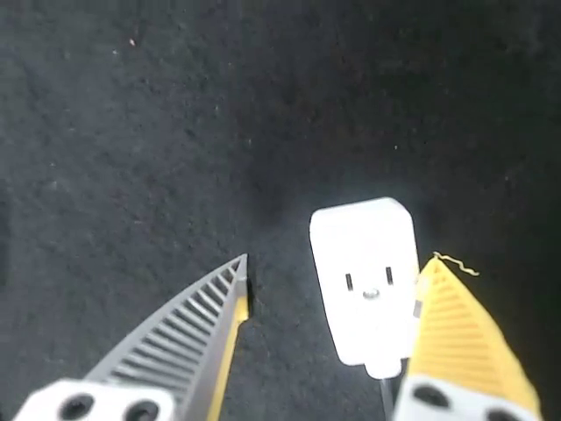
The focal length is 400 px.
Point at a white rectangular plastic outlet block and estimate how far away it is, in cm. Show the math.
Location: (363, 241)
Edge pixels: (356, 203), (388, 377)
Size in the image = √((388 − 356)² + (377 − 203)²) = 177 px
Physical size ≈ 5.3 cm
Distance from the camera = focal length × physical size / size in the image = 400 × 5.3 / 177 = 12.0 cm
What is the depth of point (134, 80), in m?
0.139
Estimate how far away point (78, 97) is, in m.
0.143
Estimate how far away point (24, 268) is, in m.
0.160
